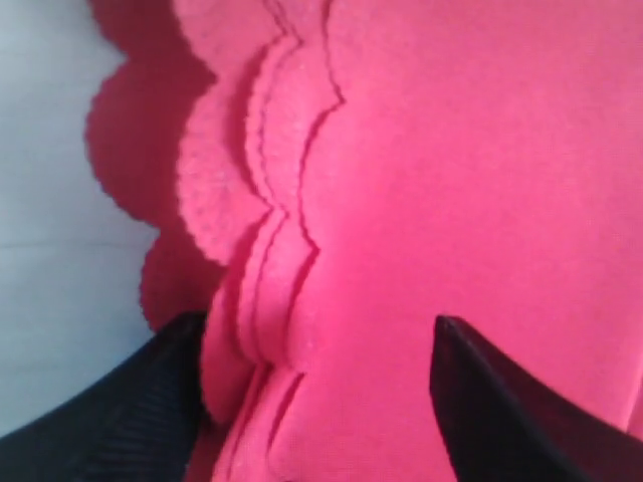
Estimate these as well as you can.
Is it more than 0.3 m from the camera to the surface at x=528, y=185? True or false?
False

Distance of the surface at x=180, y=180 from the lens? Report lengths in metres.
Around 0.109 m

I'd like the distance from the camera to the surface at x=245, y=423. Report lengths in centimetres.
Around 12.6 cm

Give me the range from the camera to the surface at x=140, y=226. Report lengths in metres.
Around 0.110 m

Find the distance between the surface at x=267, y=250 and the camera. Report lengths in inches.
Around 4.7 in

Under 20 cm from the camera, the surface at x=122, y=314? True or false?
True

